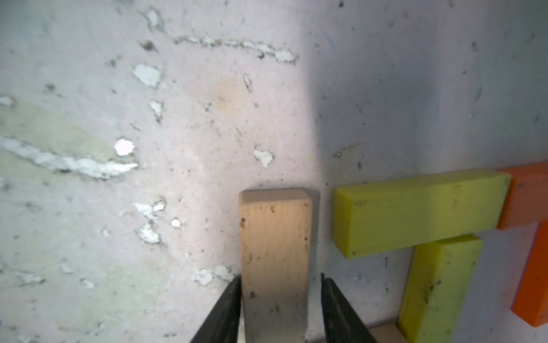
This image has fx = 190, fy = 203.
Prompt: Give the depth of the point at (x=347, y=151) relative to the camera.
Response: About 9.0 centimeters.

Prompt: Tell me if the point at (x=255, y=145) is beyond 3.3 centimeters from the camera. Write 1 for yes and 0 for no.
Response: 1

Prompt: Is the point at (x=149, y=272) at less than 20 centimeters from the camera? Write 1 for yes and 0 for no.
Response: 1

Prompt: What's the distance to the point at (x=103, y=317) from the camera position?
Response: That's 8.4 centimeters.

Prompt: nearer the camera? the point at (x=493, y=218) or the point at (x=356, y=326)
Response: It looks like the point at (x=356, y=326) is nearer.

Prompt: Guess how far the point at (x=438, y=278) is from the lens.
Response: Close to 10.4 centimeters.

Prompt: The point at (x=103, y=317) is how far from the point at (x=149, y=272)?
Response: About 2.8 centimeters.

